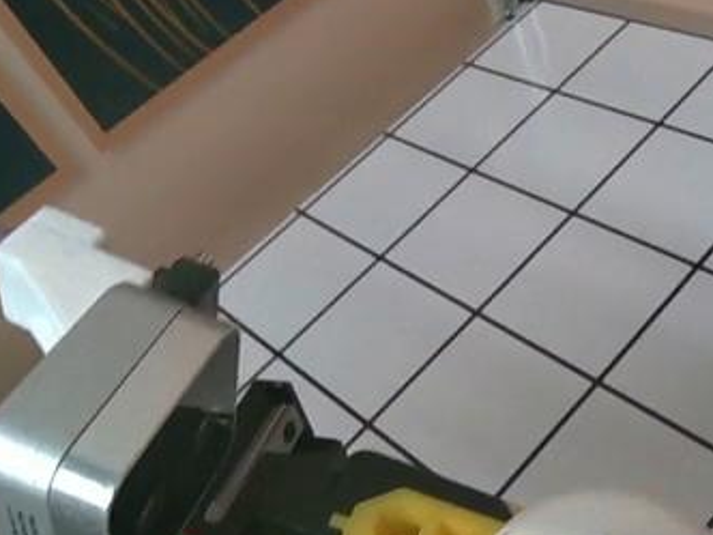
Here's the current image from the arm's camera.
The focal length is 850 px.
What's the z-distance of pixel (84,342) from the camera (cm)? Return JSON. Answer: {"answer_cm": 14}
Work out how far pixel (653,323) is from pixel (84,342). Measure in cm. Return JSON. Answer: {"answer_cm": 41}
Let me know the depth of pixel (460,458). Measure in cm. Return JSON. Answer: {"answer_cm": 48}
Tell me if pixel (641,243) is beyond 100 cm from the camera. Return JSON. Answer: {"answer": false}
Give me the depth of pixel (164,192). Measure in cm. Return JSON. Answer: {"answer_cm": 70}
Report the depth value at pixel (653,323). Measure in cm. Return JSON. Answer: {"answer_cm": 48}
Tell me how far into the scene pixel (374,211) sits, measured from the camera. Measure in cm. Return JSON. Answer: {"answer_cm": 65}
